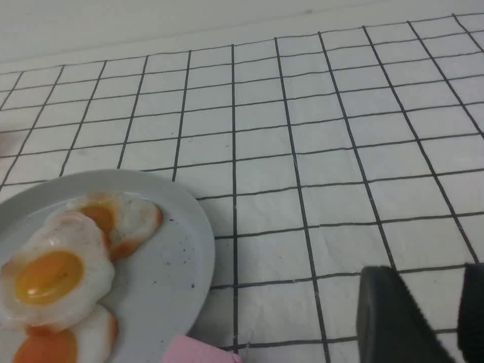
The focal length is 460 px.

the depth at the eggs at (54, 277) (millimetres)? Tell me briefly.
The eggs at (54, 277) sit about 276 millimeters away.
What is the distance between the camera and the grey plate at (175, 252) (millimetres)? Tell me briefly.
Its depth is about 303 millimeters.
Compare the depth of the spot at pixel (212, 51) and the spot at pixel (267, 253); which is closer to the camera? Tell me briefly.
The spot at pixel (267, 253) is closest.
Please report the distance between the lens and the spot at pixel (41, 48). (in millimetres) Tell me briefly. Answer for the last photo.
Approximately 554 millimeters.
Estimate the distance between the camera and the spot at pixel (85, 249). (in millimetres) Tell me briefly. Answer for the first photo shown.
Approximately 293 millimeters.
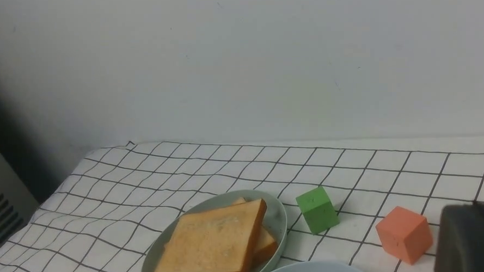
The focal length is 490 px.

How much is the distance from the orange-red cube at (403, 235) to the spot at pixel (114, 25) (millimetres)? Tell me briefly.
My estimate is 561 millimeters.
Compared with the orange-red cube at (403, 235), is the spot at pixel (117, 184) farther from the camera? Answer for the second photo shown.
yes
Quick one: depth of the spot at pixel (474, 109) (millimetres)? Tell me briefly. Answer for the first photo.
It's roughly 376 millimeters from the lens.
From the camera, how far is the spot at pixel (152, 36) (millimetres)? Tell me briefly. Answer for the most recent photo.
775 millimeters, roughly.
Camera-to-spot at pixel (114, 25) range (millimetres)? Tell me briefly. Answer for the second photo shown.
About 801 millimeters.
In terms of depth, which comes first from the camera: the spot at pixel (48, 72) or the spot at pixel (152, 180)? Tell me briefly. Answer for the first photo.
The spot at pixel (152, 180), I think.
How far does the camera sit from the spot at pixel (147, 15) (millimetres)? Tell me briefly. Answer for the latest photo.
The camera is 752 millimeters from the spot at pixel (147, 15).
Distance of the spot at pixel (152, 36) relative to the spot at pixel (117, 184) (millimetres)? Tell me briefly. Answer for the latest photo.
Around 268 millimeters, point to point.
